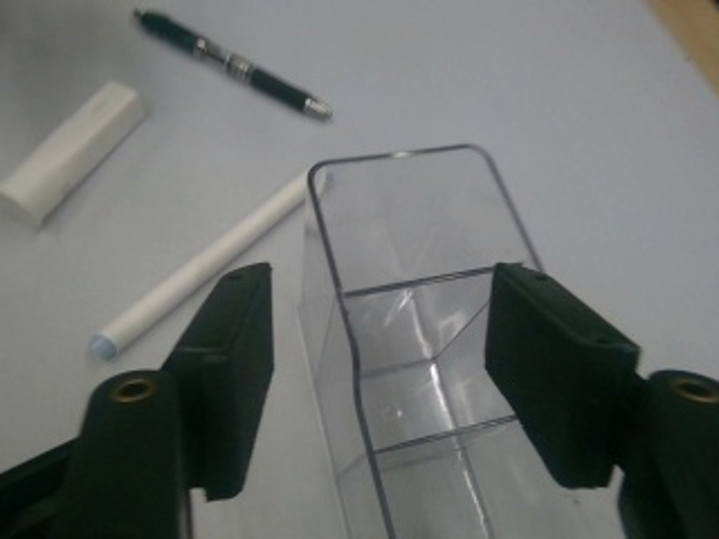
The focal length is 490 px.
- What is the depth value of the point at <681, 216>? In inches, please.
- approx. 12.1 in
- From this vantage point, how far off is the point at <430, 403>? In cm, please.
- approx. 22.7 cm
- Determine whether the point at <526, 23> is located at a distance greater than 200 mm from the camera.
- yes
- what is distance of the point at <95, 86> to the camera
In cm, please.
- approx. 28.2 cm
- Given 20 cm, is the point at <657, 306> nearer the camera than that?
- no
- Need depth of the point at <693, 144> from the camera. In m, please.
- approx. 0.340 m
